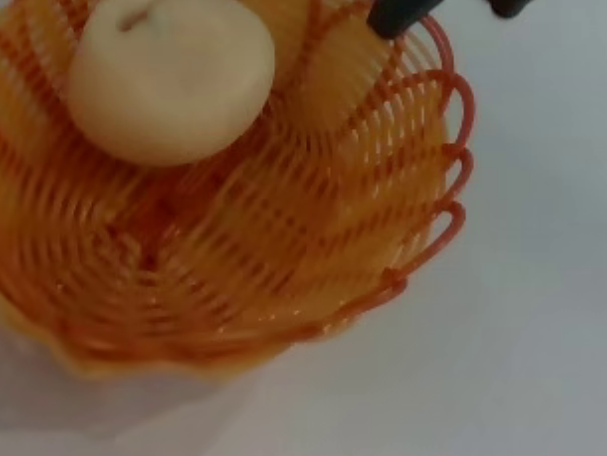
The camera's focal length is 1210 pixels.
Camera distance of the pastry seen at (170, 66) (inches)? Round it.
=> Around 12 inches.
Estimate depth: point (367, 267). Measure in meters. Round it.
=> About 0.30 meters from the camera.
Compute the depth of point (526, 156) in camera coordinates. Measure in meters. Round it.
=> Approximately 0.43 meters.
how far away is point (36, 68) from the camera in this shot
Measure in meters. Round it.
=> 0.31 meters or so.
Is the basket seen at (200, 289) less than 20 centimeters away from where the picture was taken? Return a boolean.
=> False
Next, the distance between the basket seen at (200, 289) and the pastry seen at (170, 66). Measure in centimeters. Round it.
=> Just about 6 centimeters.
